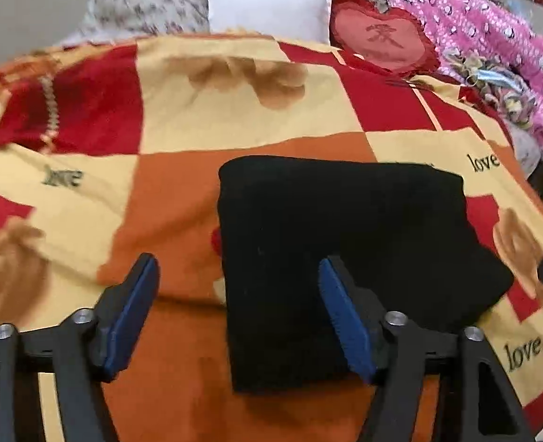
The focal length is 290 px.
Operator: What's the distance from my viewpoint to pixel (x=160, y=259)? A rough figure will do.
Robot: Pixel (x=160, y=259) sits about 19 cm away.
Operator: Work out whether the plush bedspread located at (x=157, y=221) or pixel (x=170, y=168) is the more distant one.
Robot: Probably pixel (x=170, y=168).
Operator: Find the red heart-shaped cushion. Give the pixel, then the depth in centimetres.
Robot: (x=379, y=39), 77 cm
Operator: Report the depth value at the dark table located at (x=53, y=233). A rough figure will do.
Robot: This image doesn't seem to have a dark table in it.
